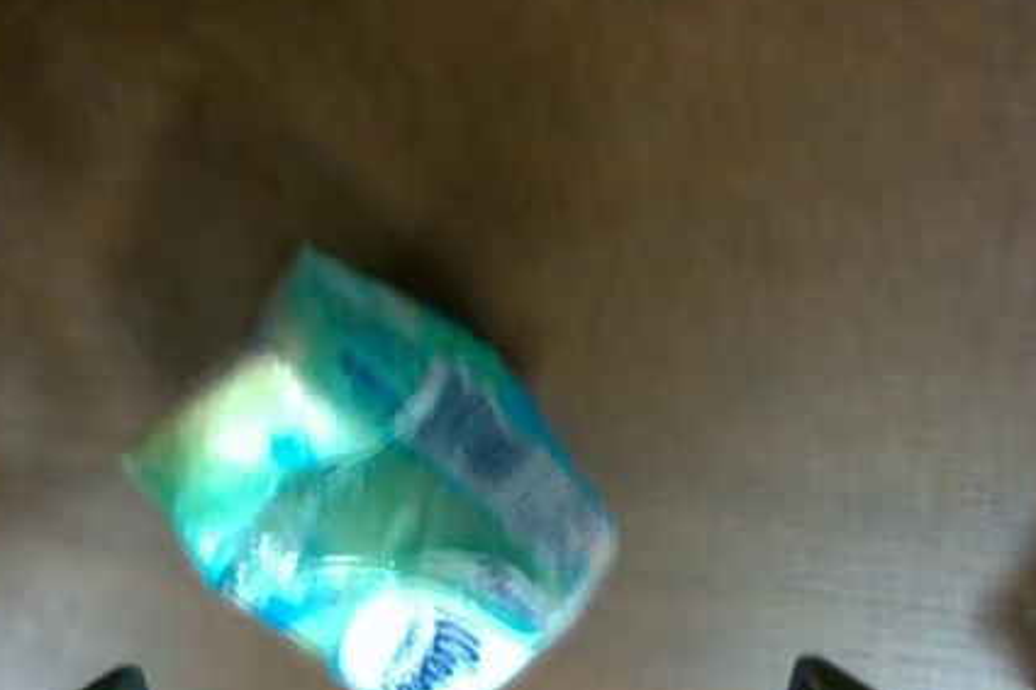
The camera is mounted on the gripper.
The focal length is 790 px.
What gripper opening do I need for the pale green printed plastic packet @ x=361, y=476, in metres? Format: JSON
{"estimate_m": 0.058}
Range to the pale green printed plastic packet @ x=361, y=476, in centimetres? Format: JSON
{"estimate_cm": 10.8}
